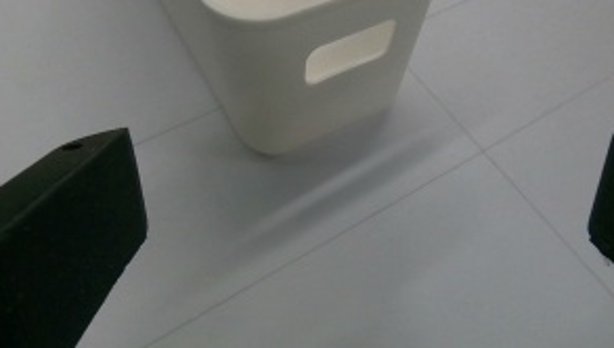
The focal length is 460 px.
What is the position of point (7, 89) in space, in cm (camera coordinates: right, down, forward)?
(-15.7, -4.5, 25.0)

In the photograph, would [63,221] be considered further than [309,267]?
No

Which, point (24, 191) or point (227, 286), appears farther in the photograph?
point (227, 286)

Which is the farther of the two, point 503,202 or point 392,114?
point 392,114

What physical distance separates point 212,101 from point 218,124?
1.6 cm

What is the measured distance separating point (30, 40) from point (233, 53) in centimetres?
17.3

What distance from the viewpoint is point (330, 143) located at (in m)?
0.23

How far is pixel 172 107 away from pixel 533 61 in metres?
0.21

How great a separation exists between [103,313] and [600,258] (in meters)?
0.22

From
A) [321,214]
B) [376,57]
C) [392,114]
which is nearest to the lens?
[376,57]

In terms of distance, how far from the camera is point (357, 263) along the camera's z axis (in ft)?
0.66

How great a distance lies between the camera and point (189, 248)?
0.672 ft

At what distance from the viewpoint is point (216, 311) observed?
19.1 centimetres

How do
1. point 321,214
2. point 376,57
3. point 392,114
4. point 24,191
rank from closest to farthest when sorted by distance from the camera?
point 24,191, point 376,57, point 321,214, point 392,114

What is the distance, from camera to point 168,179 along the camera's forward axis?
0.730 feet

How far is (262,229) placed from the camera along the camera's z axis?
20.9cm

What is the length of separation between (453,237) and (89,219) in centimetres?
16.7

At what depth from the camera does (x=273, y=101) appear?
0.18m

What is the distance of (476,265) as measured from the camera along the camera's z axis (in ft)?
0.65

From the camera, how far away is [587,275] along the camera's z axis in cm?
19.5

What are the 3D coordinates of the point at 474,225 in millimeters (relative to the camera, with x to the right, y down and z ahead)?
(79, 24, 209)

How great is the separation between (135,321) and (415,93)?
0.581 feet

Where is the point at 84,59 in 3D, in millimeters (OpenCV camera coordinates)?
(-122, -63, 261)
